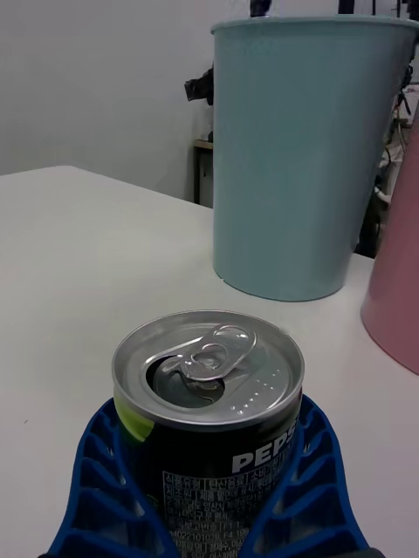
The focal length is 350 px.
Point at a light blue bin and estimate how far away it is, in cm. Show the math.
Pixel: (300, 132)
Endpoints: (315, 18), (316, 297)
Size in the image = sqrt((316 - 315)**2 + (297 - 18)**2) = 279 px
Physical size ~ 22.0 cm
Depth = focal length * physical size / size in the image = 350 * 22.0 / 279 = 27.6 cm
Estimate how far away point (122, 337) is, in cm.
28.4
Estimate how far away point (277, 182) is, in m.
0.28
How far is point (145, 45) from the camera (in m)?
1.41
